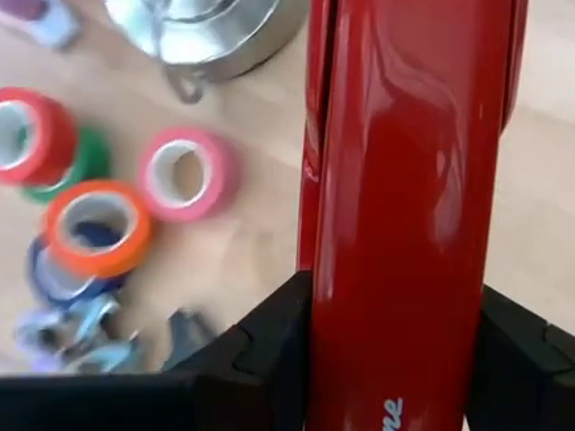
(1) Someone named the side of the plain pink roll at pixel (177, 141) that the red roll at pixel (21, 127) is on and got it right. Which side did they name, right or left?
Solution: left
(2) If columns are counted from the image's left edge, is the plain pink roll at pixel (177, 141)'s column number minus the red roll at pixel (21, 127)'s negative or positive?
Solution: positive
